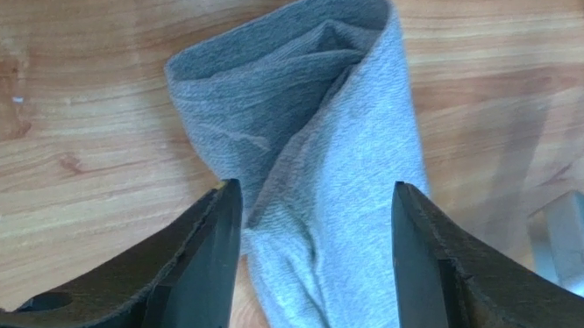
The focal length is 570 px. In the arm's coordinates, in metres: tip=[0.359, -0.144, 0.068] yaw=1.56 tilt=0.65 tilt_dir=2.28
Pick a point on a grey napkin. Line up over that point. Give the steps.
Grey napkin: at (289, 86)
Going straight down, the gripper lands at: (263, 143)
Offset right in the image ≈ 0.009 m
Offset up in the image ≈ 0.016 m
Image right, in the arm's axes = (cos(yaw), sin(yaw)) = (cos(1.56), sin(1.56)) = (0.011, 1.000)
Image up, in the arm's axes = (-sin(yaw), cos(yaw)) = (-1.000, 0.011)
Move = offset right × image right + offset up × image up = 0.009 × (0.011, 1.000) + 0.016 × (-1.000, 0.011) = (-0.016, 0.009) m
Target = tip + move = (0.359, -0.144) + (-0.016, 0.009) = (0.343, -0.135) m
Distance to move = √((-0.016)² + 0.009²) = 0.018 m
Lined up to begin with (within 0.02 m)? 0.018 < 0.02, so yes
